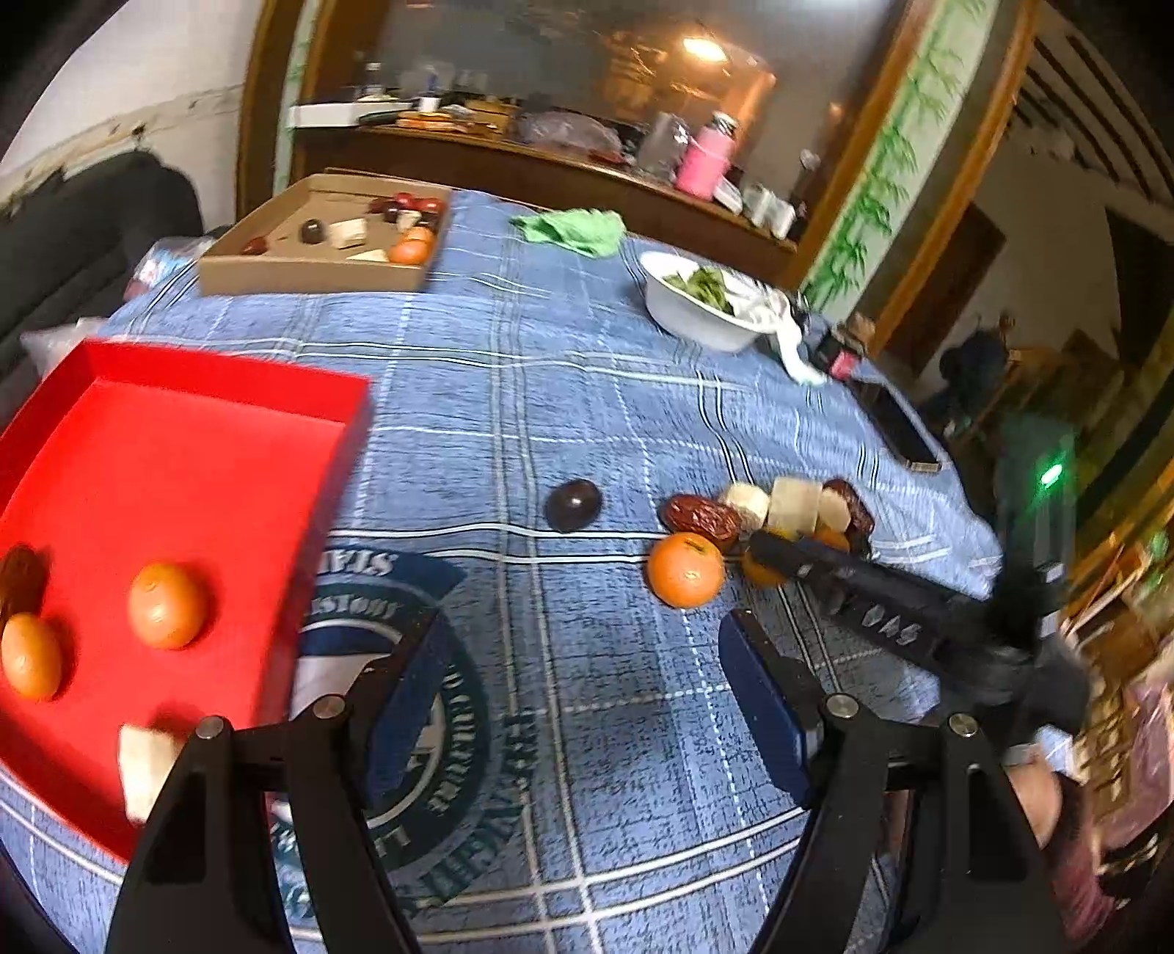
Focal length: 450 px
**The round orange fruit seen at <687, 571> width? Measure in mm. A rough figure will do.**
36 mm

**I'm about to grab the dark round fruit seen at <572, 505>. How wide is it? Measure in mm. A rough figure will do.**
29 mm

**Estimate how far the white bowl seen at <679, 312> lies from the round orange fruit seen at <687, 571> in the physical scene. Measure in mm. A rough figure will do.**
275 mm

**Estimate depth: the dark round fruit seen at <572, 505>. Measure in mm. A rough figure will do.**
211 mm

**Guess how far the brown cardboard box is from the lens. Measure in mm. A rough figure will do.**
427 mm

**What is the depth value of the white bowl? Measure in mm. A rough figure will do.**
380 mm

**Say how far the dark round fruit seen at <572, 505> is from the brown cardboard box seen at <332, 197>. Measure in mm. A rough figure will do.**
558 mm

